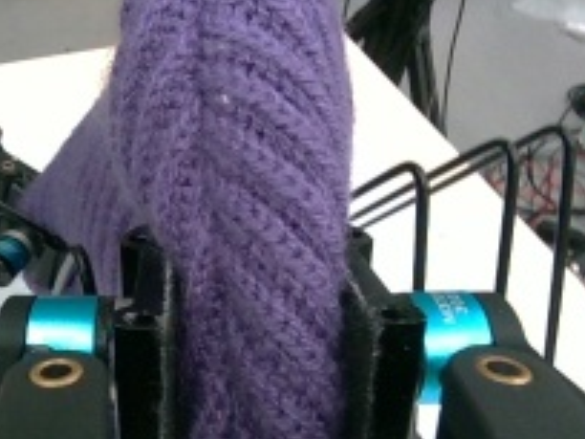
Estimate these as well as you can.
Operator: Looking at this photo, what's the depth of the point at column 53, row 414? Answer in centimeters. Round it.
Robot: 6 centimeters
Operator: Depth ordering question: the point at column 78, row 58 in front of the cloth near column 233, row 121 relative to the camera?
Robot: No
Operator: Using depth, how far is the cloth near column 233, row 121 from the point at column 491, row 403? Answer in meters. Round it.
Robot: 0.05 meters
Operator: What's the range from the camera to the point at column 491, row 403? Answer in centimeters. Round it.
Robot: 7 centimeters
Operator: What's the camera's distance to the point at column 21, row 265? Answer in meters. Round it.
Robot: 0.22 meters
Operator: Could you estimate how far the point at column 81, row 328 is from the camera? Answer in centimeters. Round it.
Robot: 8 centimeters
